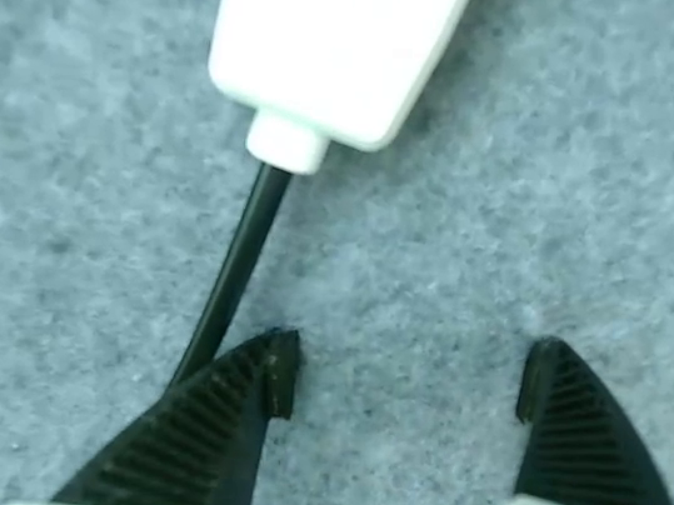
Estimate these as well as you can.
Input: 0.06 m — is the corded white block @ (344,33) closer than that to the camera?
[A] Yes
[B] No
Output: B
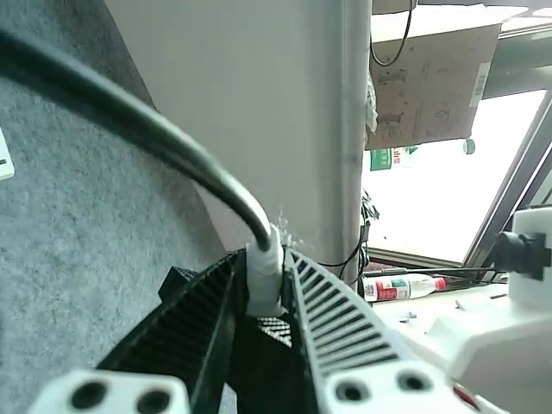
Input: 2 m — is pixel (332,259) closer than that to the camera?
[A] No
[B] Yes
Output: B
